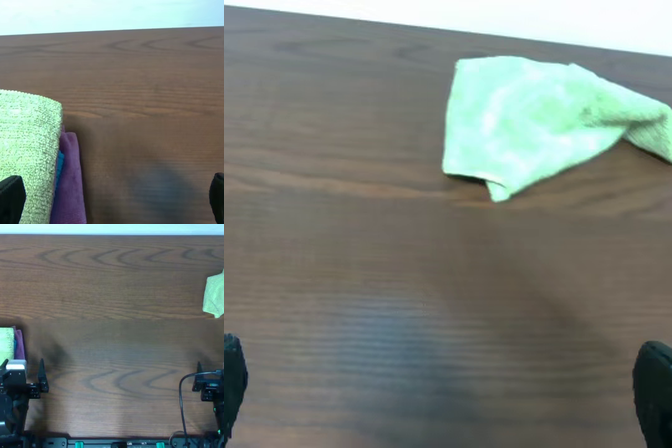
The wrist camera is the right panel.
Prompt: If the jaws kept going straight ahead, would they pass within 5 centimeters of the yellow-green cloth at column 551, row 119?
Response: no

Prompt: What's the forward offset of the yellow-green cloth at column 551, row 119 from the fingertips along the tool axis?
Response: approx. 27.6 centimeters

